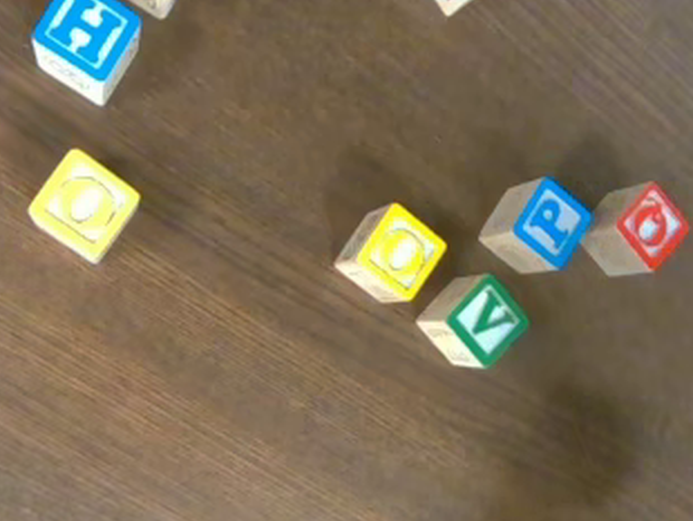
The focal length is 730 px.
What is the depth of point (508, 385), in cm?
35.1
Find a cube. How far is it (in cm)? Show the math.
Location: (90, 30)
Edges: (47, 14), (129, 64)
Size in pixels = sqrt((129 - 47)^2 + (64 - 14)^2) = 96 px
Real size ≈ 3.3 cm
Distance = focal length * real size / size in pixels = 730 * 3.3 / 96 = 25.1 cm
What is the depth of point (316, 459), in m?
0.329
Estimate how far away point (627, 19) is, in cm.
35.7
